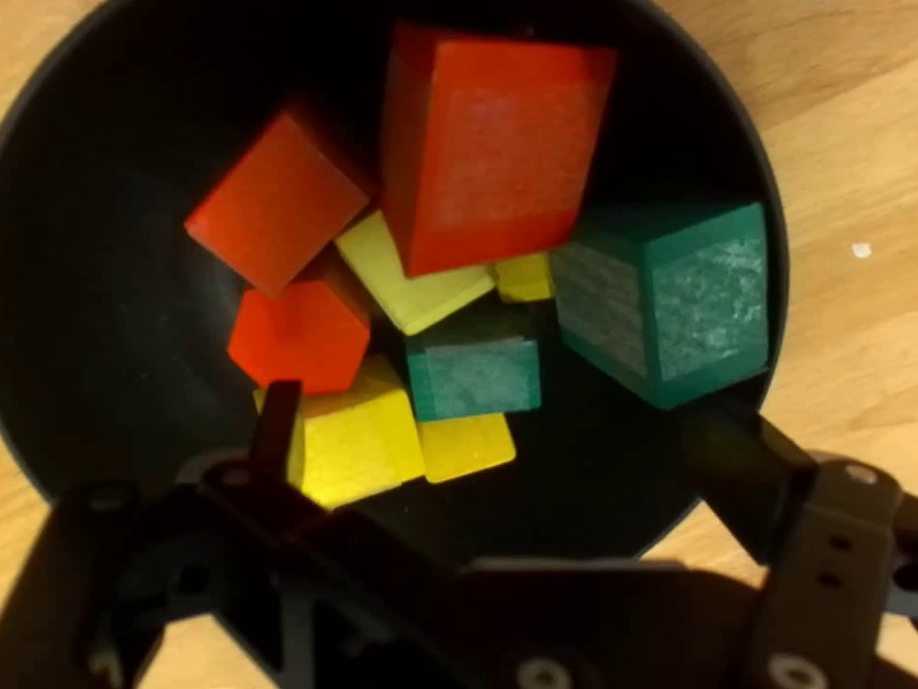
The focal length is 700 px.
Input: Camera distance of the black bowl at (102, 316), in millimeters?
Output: 181 mm or so.
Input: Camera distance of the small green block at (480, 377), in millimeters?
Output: 188 mm or so.
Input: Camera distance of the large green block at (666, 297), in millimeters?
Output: 138 mm or so.
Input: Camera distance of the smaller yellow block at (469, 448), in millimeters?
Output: 204 mm or so.
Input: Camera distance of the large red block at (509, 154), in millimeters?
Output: 137 mm or so.
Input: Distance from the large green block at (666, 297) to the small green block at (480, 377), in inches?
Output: roughly 2.4 in
